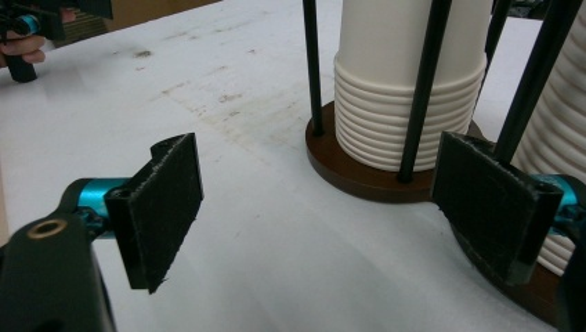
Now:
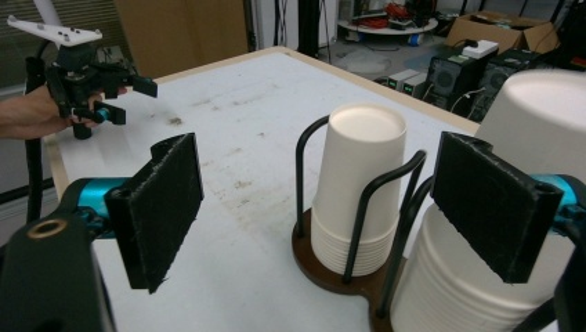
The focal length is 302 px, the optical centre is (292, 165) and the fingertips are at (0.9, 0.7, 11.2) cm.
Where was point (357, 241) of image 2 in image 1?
[427, 87]
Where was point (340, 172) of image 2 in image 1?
out of view
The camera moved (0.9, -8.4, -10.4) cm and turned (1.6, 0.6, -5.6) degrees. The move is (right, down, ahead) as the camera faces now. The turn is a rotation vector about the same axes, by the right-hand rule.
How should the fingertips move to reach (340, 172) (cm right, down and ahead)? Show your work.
Match in image 1: out of view, so can't triangulate
Depth by eye ≈ 20.9 cm
Right of the camera = (x − centre x) × depth ÷ focal length = (340 − 292) × 20.9 ÷ 302 = 3.3 cm
Down from the camera = (y − centre y) × depth ÷ focal length = (172 − 165) × 20.9 ÷ 302 = 0.5 cm
Offset = (right, down, depth) − fingertips = (3.3, 0.5, 20.9) − (0.9, 0.7, 11.2) = (2.4, -0.2, 9.7) cm
Between the fingers? no
